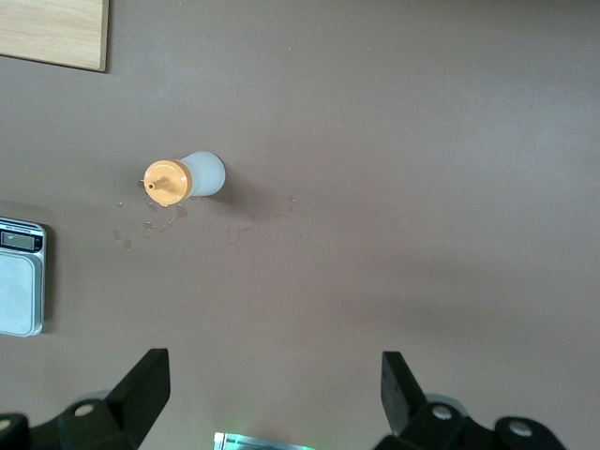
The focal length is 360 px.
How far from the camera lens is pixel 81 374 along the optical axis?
0.670 m

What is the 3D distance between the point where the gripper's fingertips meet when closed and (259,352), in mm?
519

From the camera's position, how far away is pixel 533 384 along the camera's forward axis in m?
0.647

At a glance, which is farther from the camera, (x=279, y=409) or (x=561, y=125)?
(x=279, y=409)

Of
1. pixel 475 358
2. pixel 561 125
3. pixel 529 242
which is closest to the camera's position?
pixel 561 125

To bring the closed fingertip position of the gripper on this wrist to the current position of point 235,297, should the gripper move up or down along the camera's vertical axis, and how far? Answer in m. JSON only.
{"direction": "down", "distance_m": 0.063}

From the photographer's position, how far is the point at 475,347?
636 millimetres

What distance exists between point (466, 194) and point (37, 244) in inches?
27.91

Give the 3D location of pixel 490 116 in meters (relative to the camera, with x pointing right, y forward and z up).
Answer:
(0.291, 0.557, 0.170)

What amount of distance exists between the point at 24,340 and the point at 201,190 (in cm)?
48.2

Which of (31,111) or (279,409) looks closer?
(31,111)

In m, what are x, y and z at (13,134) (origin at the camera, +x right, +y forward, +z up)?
(-0.469, 0.583, 0.150)

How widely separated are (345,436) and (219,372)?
26.7 centimetres

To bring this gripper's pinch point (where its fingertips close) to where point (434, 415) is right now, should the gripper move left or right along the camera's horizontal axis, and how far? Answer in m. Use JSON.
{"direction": "right", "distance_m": 0.049}

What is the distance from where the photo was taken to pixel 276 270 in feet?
2.027

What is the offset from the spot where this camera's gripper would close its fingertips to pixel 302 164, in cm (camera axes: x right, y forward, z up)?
(1.1, 41.6, 15.9)

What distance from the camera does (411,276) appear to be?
24.13 inches

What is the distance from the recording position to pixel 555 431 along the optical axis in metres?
0.662

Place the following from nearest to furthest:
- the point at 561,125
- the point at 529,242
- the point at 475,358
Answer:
the point at 561,125 → the point at 529,242 → the point at 475,358

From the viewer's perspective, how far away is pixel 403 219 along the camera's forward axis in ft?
1.947

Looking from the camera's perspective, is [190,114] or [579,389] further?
[579,389]

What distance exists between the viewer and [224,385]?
26.23 inches

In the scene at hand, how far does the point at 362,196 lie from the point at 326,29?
0.258 m

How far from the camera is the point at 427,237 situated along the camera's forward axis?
1.964 ft

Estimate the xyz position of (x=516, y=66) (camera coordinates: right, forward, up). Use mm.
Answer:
(322, 541, 242)

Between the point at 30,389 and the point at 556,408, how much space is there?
3.204ft

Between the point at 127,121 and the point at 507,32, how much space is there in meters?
0.595
